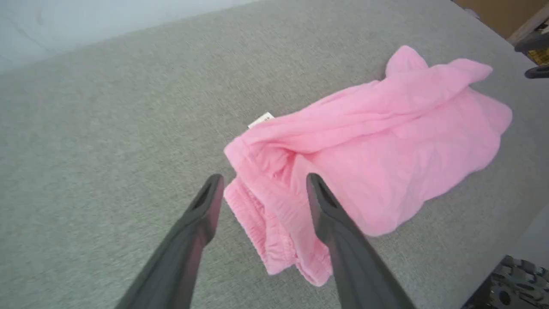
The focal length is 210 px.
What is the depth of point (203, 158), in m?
0.19
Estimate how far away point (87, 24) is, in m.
0.35
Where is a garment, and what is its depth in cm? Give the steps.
Position in the image: (395, 136)
Opposite edges: (334, 93), (408, 219)
Size in the image = √((408 - 334)² + (219 - 93)²) = 146 px
Physical size ≈ 13.9 cm
Distance = focal length · physical size / size in the image = 210 · 13.9 / 146 = 20.0 cm
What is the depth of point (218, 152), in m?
0.20
